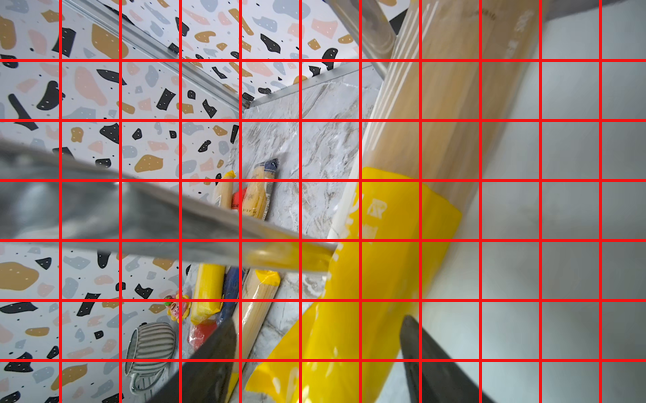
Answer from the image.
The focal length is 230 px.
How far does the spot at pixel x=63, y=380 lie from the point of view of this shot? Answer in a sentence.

The z-distance from the camera to the spot at pixel x=63, y=380 is 528mm.

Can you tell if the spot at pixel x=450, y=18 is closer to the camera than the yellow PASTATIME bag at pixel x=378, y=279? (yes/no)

No

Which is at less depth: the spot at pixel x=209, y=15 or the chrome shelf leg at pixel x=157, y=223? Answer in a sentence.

The spot at pixel x=209, y=15 and the chrome shelf leg at pixel x=157, y=223 differ in depth, and the closer of them is the chrome shelf leg at pixel x=157, y=223.

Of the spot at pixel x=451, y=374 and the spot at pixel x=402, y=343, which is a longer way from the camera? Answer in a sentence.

Checking the spot at pixel x=451, y=374 against the spot at pixel x=402, y=343, the farther from the camera turns out to be the spot at pixel x=402, y=343.

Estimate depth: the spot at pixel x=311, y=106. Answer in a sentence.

The camera sees the spot at pixel x=311, y=106 at a depth of 412mm.

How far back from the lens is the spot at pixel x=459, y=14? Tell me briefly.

The spot at pixel x=459, y=14 sits 136mm from the camera.

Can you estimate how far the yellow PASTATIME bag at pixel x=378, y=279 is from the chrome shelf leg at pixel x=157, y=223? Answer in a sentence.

The straight-line distance between the chrome shelf leg at pixel x=157, y=223 and the yellow PASTATIME bag at pixel x=378, y=279 is 106mm.

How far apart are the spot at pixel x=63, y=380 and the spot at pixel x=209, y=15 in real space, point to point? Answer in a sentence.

The spot at pixel x=63, y=380 and the spot at pixel x=209, y=15 sit about 821mm from each other.

